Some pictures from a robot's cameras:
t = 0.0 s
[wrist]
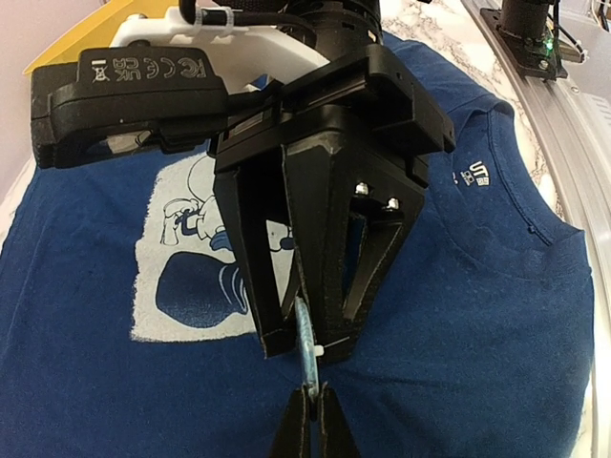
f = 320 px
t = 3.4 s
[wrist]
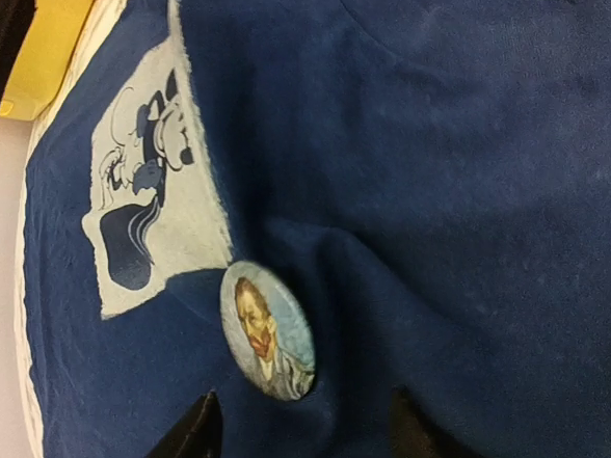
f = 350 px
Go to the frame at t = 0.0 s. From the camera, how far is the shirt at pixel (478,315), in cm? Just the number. 15.9
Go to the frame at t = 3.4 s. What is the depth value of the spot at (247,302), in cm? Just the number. 10.0
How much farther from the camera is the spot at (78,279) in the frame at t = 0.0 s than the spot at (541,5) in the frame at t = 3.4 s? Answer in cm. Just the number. 15.2
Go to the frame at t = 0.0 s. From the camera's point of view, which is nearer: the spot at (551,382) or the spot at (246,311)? spot at (551,382)
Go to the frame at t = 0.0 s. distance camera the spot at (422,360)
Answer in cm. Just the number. 15.4
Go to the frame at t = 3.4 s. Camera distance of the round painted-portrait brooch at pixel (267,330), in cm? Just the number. 9.5
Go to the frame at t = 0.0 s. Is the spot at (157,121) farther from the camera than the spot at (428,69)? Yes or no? No.
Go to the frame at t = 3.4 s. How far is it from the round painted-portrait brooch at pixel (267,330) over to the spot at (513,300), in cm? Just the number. 6.7
